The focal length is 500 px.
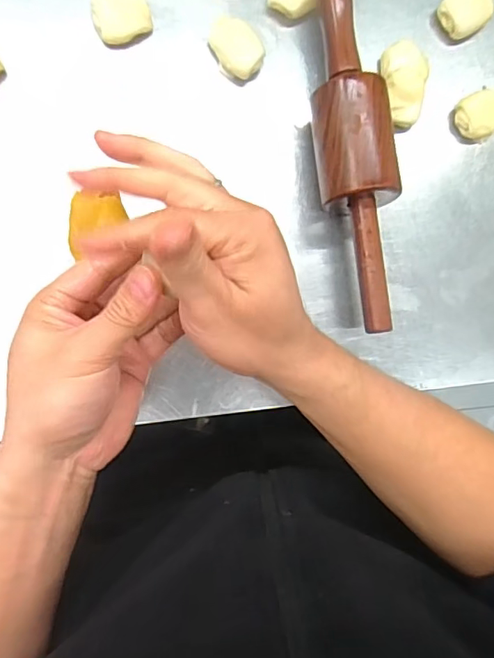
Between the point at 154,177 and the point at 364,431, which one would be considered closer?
the point at 154,177

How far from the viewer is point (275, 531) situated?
0.870ft

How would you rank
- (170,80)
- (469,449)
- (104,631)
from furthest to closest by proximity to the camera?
(170,80), (469,449), (104,631)

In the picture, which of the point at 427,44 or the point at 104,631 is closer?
the point at 104,631

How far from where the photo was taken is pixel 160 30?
0.429m

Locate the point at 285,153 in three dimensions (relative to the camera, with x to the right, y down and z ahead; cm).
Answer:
(3.3, -15.0, 43.6)

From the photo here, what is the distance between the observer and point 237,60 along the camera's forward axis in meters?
0.417

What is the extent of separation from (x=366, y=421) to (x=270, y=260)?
0.389ft

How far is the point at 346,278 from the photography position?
0.427 m

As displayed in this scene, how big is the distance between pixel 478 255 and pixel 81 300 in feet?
1.130

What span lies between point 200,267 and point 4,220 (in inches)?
11.47

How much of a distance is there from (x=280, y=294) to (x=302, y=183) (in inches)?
8.32

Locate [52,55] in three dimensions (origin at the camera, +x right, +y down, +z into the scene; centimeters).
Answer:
(-16.0, -22.4, 41.8)

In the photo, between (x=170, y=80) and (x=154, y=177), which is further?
(x=170, y=80)

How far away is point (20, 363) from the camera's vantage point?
26.6cm

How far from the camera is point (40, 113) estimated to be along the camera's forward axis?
1.383ft

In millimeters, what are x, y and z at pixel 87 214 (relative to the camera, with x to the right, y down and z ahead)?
(-123, -87, 385)

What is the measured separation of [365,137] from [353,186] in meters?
0.035

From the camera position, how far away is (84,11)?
1.382 ft

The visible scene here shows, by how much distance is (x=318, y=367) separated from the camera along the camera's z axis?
0.279 metres

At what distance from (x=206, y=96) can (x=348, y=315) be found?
0.222 m

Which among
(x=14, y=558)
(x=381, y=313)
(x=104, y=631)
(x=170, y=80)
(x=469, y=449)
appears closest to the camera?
(x=104, y=631)

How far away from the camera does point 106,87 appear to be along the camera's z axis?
1.399 feet
